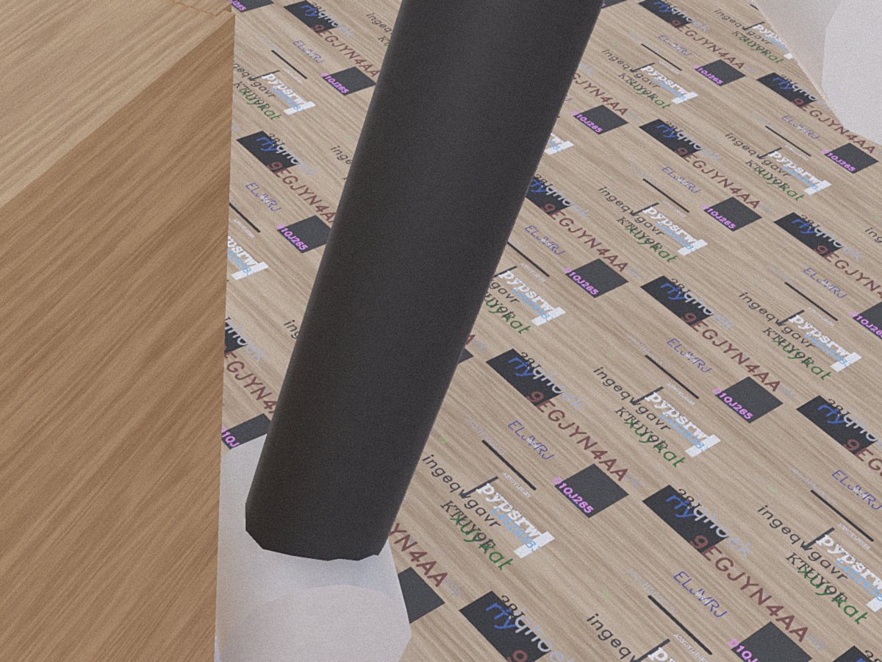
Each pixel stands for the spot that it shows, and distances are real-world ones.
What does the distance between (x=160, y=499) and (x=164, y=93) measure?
0.490 ft

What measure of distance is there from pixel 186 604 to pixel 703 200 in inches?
31.96

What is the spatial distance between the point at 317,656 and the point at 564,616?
247 mm

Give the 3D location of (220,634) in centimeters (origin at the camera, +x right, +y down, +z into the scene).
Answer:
(-10.1, 13.9, 69.0)

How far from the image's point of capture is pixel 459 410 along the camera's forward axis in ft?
3.393

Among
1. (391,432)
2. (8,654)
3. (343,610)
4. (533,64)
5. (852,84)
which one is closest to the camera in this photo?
(8,654)

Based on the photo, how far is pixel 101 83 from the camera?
0.369 metres

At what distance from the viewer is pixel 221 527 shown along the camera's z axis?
0.716m

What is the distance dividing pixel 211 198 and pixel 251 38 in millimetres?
966

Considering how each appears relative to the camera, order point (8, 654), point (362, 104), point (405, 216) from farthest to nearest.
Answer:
1. point (362, 104)
2. point (405, 216)
3. point (8, 654)

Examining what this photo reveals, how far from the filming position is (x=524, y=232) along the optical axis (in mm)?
1195

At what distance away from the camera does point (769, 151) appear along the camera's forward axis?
4.343 feet

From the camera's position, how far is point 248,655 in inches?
27.22

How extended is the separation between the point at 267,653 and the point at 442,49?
1.011ft

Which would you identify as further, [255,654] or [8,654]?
[255,654]

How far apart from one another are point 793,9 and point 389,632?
367 millimetres

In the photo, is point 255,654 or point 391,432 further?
point 255,654

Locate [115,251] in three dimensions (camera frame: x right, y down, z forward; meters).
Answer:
(-0.083, -0.020, 0.386)

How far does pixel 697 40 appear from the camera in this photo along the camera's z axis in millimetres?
1457

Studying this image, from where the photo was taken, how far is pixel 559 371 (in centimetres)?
107.6

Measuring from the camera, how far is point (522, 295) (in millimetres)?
1135

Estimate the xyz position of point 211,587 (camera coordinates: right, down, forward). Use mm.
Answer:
(-84, 94, 553)
